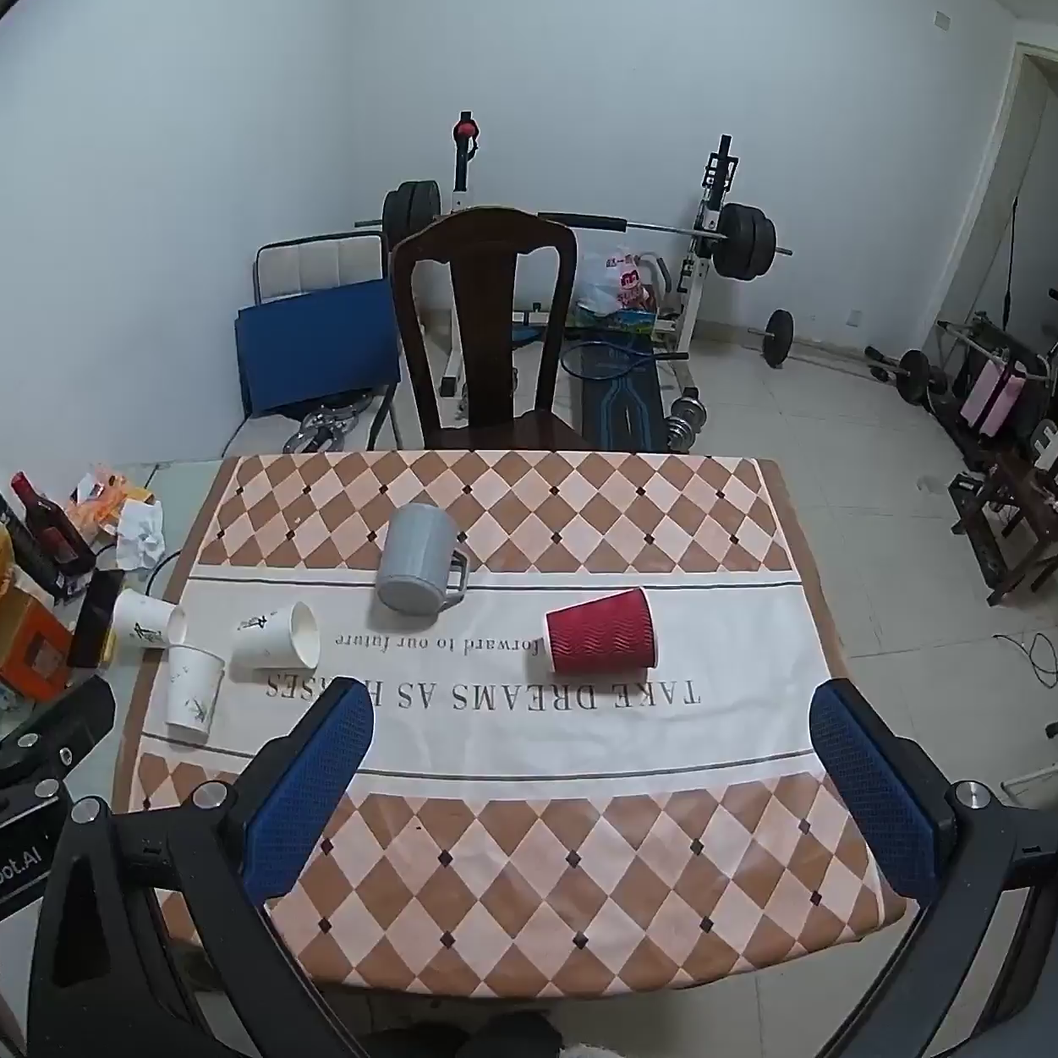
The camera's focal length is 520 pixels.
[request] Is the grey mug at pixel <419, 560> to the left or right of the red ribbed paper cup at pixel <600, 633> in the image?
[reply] left
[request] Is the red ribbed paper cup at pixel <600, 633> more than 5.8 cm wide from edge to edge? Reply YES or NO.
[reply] YES
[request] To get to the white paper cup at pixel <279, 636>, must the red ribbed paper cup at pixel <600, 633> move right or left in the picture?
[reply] left
